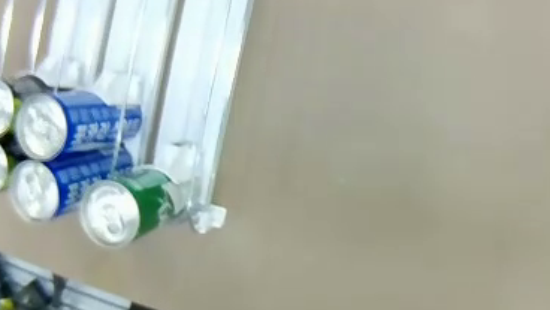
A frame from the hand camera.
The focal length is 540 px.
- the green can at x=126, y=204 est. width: 4.8 cm
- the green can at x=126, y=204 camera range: 37.6 cm
